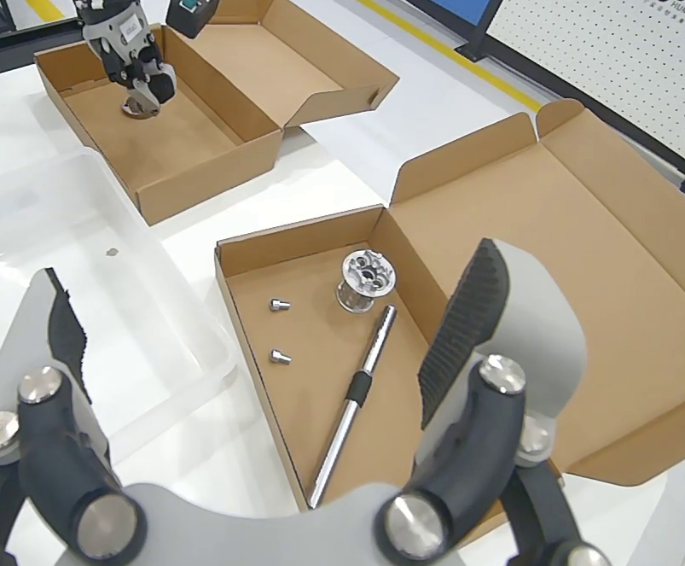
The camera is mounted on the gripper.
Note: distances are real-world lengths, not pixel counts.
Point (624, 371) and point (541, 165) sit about 23.3 cm from each other.
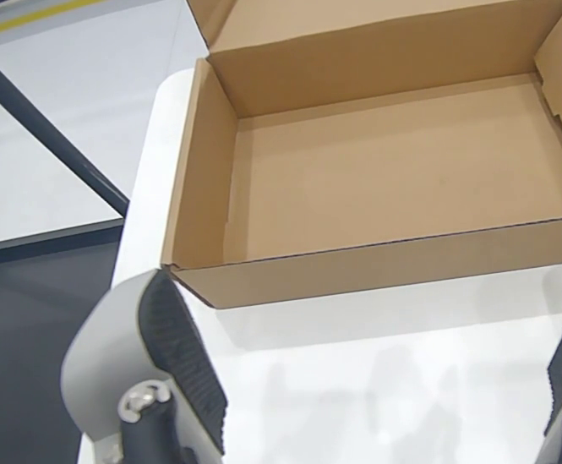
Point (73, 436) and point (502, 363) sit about 44.7 cm from each other.
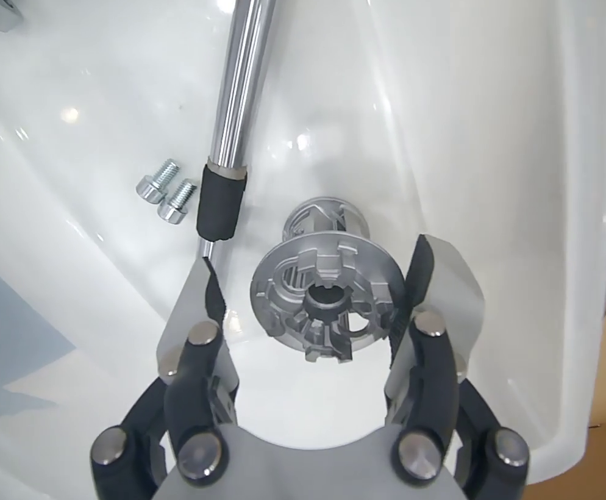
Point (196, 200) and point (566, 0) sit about 19.3 cm from each other.
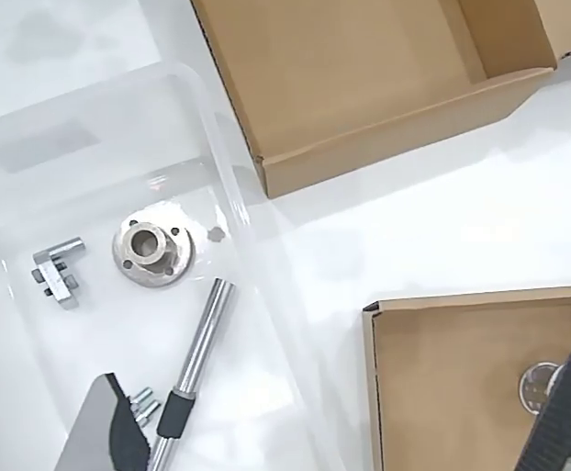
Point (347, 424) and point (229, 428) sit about 9.1 cm from each other.
